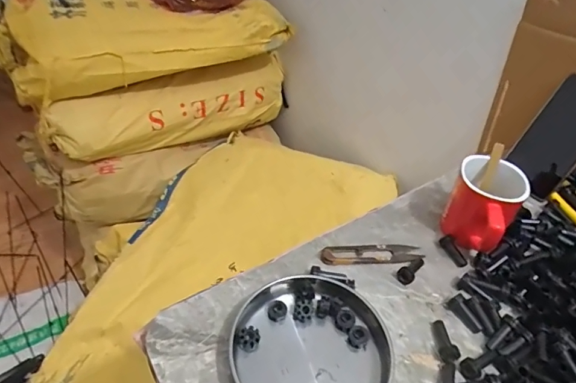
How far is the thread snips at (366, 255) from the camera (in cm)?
47.8
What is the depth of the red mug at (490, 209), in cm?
48.5
